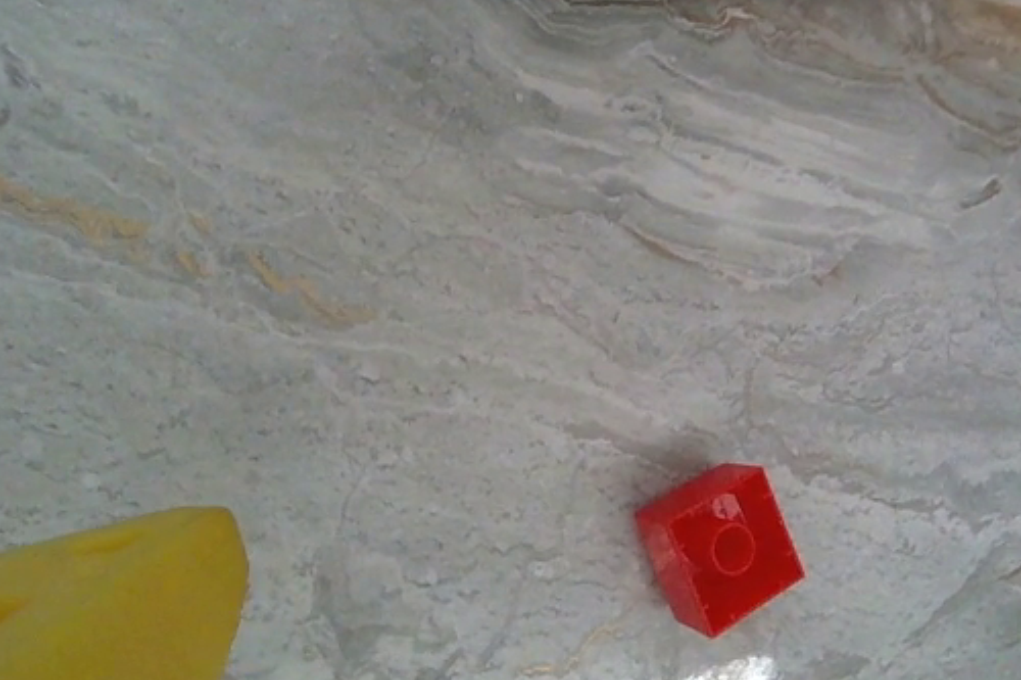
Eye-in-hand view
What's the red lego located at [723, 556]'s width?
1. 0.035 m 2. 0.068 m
1.
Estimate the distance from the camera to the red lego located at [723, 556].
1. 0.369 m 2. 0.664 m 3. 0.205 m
3.
